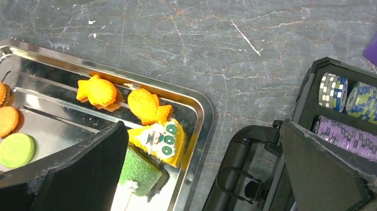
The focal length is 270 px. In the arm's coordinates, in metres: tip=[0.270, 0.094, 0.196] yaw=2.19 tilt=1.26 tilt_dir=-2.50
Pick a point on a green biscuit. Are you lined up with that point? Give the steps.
Green biscuit: pixel (16, 150)
Where the gripper would land if lowered vertically: (217, 168)
Offset right in the picture ≈ -0.251 m
Offset up in the picture ≈ 0.022 m
Picture right, in the arm's axes = (cos(yaw), sin(yaw)) = (cos(2.19), sin(2.19)) = (-0.580, 0.814)
Picture up, in the arm's axes = (-sin(yaw), cos(yaw)) = (-0.814, -0.580)
Move = offset right × picture right + offset up × picture up = -0.251 × (-0.580, 0.814) + 0.022 × (-0.814, -0.580) = (0.128, -0.217) m
New position = tip + move = (0.270, 0.094) + (0.128, -0.217) = (0.398, -0.123) m
Distance to move = √(0.128² + (-0.217)²) = 0.252 m
Lined up (within 0.02 m)? 0.252 ≥ 0.02, so no
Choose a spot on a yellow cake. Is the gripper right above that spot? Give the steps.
Yellow cake: pixel (158, 137)
Where the gripper would land if lowered vertically: (217, 168)
Offset right in the picture ≈ -0.063 m
Offset up in the picture ≈ 0.029 m
Picture right, in the arm's axes = (cos(yaw), sin(yaw)) = (cos(2.19), sin(2.19)) = (-0.580, 0.814)
Picture up, in the arm's axes = (-sin(yaw), cos(yaw)) = (-0.814, -0.580)
Move = offset right × picture right + offset up × picture up = -0.063 × (-0.580, 0.814) + 0.029 × (-0.814, -0.580) = (0.013, -0.068) m
New position = tip + move = (0.270, 0.094) + (0.013, -0.068) = (0.283, 0.026) m
Distance to move = √(0.013² + (-0.068)²) = 0.069 m
Lined up (within 0.02 m)? 0.069 ≥ 0.02, so no
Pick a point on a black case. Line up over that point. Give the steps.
Black case: pixel (243, 165)
Where the gripper would land if lowered vertically: (217, 168)
Offset right in the picture ≈ 0.029 m
Offset up in the picture ≈ 0.000 m
Picture right, in the arm's axes = (cos(yaw), sin(yaw)) = (cos(2.19), sin(2.19)) = (-0.580, 0.814)
Picture up, in the arm's axes = (-sin(yaw), cos(yaw)) = (-0.814, -0.580)
Move = offset right × picture right + offset up × picture up = 0.029 × (-0.580, 0.814) + 0.000 × (-0.814, -0.580) = (-0.017, 0.024) m
New position = tip + move = (0.270, 0.094) + (-0.017, 0.024) = (0.253, 0.118) m
Distance to move = √((-0.017)² + 0.024²) = 0.029 m
Lined up to begin with (within 0.02 m)? 0.029 ≥ 0.02, so no
